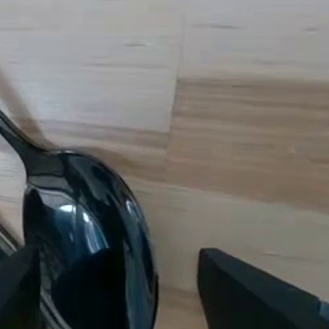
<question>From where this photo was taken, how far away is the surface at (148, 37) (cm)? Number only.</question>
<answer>10.1</answer>
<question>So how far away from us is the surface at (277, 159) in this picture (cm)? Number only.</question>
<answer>10.0</answer>
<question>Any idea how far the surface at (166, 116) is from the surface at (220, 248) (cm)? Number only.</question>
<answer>3.4</answer>
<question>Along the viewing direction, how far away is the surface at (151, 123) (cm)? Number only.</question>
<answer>10.5</answer>
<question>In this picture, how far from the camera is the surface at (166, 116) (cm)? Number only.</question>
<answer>10.4</answer>
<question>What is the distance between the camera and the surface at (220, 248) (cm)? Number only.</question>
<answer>10.7</answer>
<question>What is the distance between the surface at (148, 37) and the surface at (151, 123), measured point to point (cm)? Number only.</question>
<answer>1.9</answer>
